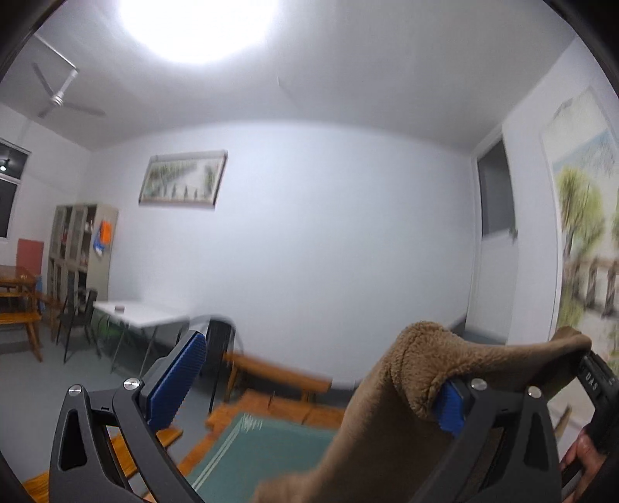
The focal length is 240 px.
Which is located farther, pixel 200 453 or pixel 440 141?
pixel 440 141

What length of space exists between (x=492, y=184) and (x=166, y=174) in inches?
151.87

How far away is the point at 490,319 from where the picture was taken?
177.4cm

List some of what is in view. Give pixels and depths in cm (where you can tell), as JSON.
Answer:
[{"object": "black chair", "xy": [219, 348], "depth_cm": 209.6}, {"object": "garment", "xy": [391, 422]}, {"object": "green mat", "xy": [252, 445], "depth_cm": 56.4}, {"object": "wooden bench", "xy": [279, 373], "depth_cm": 186.1}, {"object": "wooden table", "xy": [221, 416]}, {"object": "ceiling fan", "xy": [58, 99]}]

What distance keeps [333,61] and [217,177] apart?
5.613 ft

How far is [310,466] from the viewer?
496mm

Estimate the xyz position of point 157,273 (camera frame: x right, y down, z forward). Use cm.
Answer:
(-171.5, 11.2, 239.6)

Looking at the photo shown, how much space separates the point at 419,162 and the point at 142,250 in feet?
11.27

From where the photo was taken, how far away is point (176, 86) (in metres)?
1.66

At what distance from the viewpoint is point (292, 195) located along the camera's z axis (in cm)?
232.9

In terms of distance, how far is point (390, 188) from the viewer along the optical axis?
7.474 feet

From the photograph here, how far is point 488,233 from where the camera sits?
6.624 feet

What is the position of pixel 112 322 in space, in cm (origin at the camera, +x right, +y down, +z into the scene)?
(-251.2, 76.1, 228.6)

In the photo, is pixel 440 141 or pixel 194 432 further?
pixel 440 141

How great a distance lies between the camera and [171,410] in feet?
0.23

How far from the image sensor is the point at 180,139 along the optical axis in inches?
97.68

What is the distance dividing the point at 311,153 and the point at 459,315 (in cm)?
238.0

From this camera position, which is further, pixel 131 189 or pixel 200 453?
pixel 131 189
